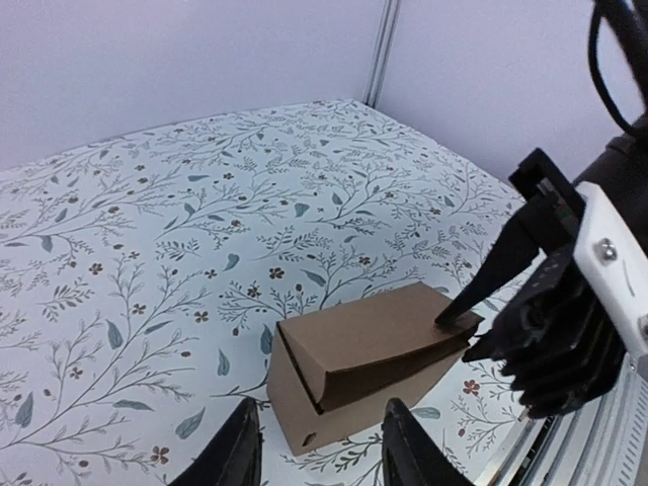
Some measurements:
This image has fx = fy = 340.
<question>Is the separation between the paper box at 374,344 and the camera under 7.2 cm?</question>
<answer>nope</answer>
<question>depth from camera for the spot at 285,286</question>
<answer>around 34.6 cm</answer>
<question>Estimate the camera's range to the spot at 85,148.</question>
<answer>around 49.3 cm</answer>
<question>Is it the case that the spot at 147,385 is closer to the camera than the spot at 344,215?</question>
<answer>yep</answer>
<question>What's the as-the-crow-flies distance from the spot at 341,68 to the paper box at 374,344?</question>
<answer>around 79.1 cm</answer>
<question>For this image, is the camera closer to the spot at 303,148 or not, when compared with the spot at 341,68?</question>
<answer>yep</answer>
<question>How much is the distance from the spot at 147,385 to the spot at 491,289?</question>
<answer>around 25.6 cm</answer>
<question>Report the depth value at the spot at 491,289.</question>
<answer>around 15.0 cm</answer>
